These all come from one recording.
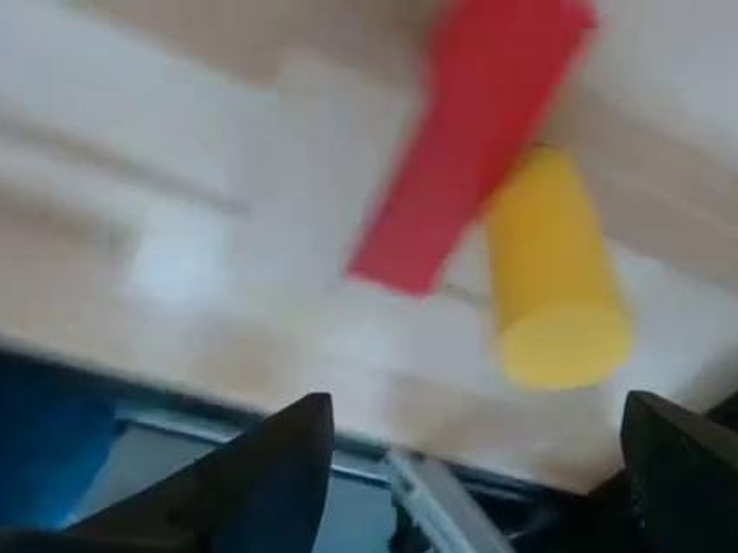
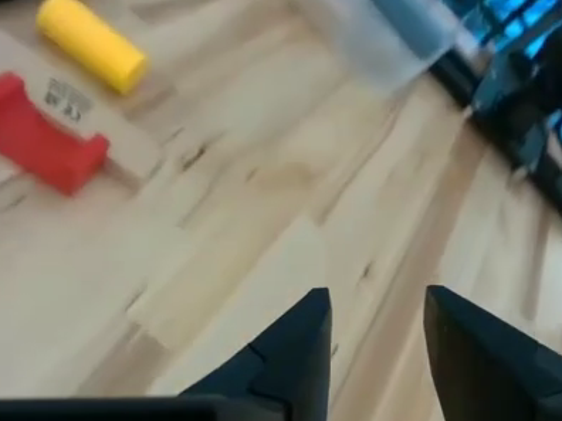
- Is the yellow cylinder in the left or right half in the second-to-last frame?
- Right.
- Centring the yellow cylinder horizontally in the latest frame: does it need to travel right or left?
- Right.
